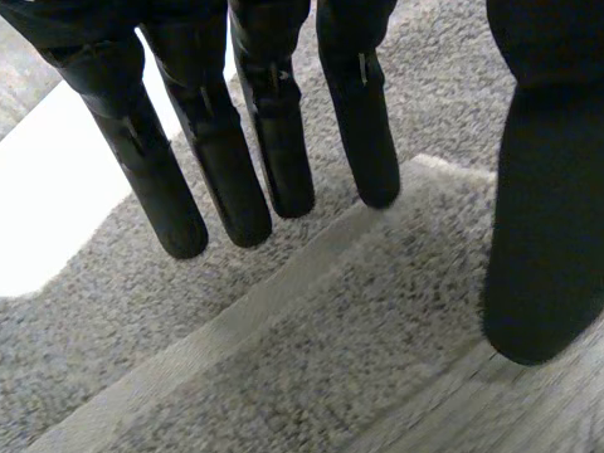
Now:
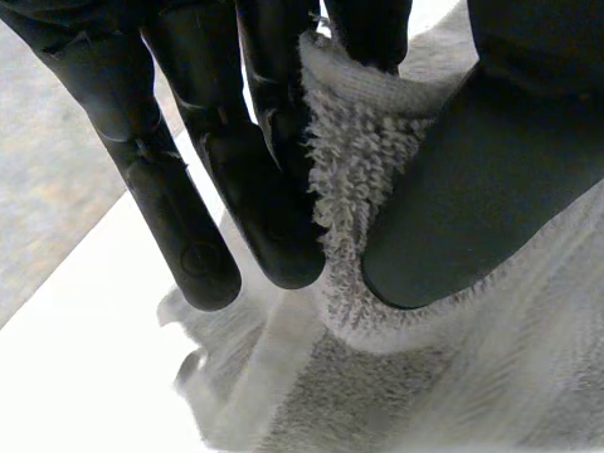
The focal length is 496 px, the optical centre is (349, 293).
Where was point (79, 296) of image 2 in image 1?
out of view
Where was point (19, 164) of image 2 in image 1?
out of view
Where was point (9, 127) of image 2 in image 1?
out of view
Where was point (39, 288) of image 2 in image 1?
out of view
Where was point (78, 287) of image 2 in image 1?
out of view
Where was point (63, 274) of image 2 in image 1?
out of view
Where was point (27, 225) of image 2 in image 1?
out of view
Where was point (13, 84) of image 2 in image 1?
out of view
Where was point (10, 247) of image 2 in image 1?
out of view
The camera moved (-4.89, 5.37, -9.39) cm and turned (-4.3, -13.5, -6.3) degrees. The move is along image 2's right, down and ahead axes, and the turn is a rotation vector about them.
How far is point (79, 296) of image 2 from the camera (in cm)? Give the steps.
In image 1: out of view, so can't triangulate
Depth ~ 50.4 cm
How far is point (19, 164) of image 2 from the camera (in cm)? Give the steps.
In image 1: out of view, so can't triangulate
Depth ~ 53.0 cm
